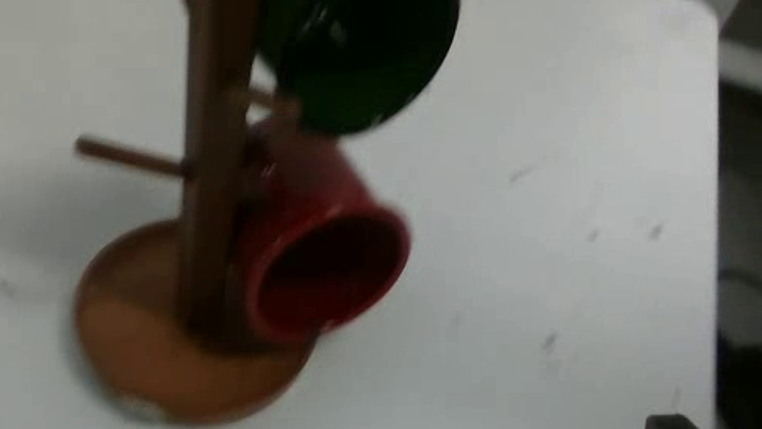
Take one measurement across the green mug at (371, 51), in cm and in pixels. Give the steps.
Actual size ≈ 8.0 cm
Edge pixels: (260, 51), (448, 51)
Size in pixels = 448 - 260 = 188 px
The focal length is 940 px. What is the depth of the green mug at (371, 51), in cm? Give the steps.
Distance from the camera = focal length · actual size / size in pixels = 940 · 8.0 / 188 = 40.0 cm
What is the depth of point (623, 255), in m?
0.65
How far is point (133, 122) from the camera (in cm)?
65.8
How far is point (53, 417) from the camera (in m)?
0.53
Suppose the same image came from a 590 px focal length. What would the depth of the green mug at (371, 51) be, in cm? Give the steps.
Distance from the camera = focal length · actual size / size in pixels = 590 · 8.0 / 188 = 25.1 cm
